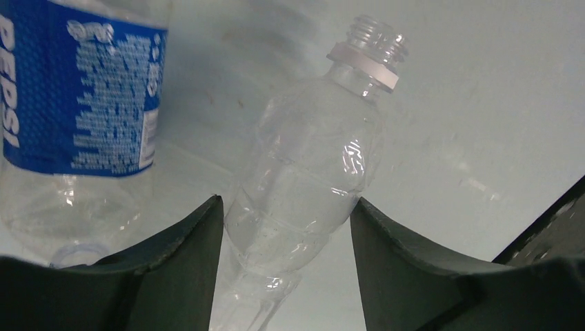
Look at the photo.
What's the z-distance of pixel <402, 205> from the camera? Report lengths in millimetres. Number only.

204

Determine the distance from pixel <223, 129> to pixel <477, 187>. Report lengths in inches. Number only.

6.8

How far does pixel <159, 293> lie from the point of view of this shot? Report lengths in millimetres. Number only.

75

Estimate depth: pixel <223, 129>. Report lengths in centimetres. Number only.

18.2

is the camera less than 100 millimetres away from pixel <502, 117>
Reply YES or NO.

NO

